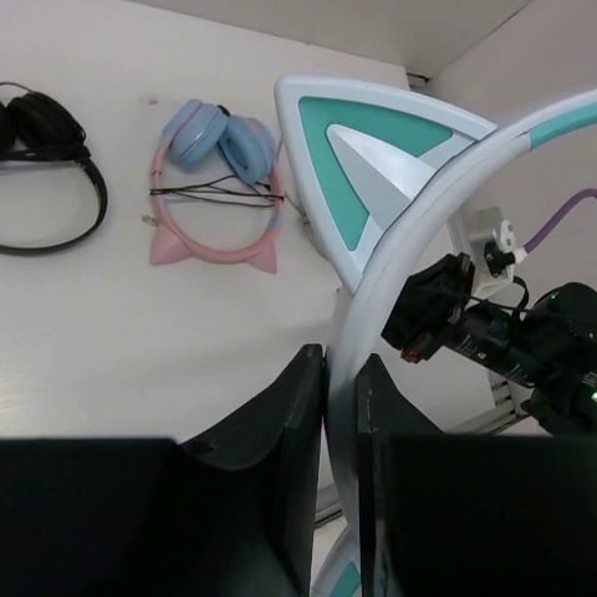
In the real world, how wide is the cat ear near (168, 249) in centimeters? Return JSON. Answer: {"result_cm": 3.8}
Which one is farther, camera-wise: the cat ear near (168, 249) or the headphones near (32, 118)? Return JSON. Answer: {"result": "cat ear"}
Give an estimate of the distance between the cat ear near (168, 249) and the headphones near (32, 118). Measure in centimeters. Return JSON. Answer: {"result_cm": 18.6}
